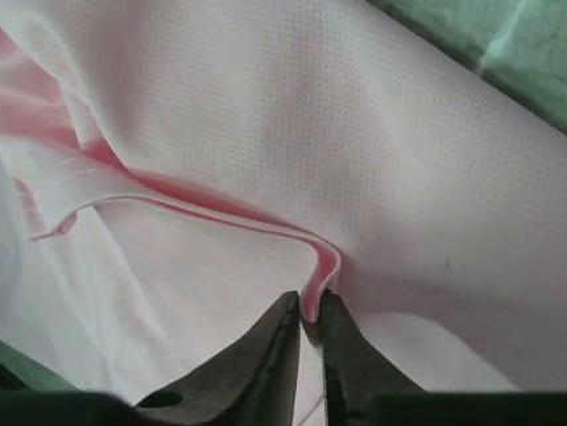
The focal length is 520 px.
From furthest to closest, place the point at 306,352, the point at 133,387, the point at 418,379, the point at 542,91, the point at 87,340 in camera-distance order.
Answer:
the point at 87,340, the point at 133,387, the point at 306,352, the point at 418,379, the point at 542,91

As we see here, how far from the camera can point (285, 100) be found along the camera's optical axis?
5.43 inches

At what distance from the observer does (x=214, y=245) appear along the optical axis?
179mm

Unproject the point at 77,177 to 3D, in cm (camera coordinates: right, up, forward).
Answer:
(-6.7, 1.1, 17.6)

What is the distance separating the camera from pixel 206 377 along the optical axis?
85mm

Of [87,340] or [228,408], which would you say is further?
[87,340]

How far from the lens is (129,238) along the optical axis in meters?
0.206

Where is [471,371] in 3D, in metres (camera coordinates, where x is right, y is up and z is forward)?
(0.055, -0.047, 0.146)

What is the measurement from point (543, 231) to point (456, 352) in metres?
0.049

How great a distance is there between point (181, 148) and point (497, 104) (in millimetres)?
88

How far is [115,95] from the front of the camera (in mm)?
152

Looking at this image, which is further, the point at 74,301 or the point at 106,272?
the point at 74,301

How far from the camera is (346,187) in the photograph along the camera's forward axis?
14.2 centimetres

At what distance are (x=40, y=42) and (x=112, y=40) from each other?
2.1 cm

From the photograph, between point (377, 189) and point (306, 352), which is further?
point (306, 352)

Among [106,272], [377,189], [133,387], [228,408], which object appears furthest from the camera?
[133,387]

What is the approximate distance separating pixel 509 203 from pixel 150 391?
0.241m

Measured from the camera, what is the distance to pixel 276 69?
13.6cm

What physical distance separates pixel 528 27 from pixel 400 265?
6.9 centimetres

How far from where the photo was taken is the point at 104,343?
311 millimetres

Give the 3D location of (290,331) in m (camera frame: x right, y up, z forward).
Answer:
(0.002, -0.030, 0.132)

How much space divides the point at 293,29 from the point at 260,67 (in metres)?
0.013

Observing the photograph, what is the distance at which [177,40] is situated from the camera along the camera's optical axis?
0.477 feet
